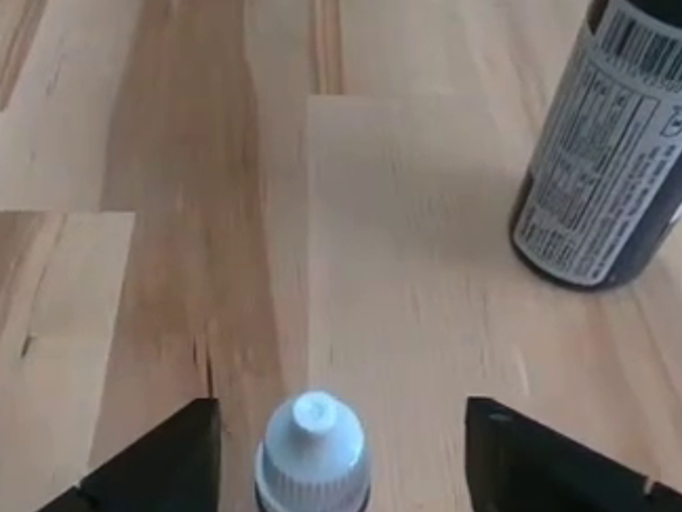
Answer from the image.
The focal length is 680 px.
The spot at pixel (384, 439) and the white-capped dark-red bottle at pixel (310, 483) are 5.2 cm apart.
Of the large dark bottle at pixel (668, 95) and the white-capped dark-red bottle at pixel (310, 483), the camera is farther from the large dark bottle.
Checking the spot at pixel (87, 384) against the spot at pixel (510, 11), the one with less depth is the spot at pixel (87, 384).
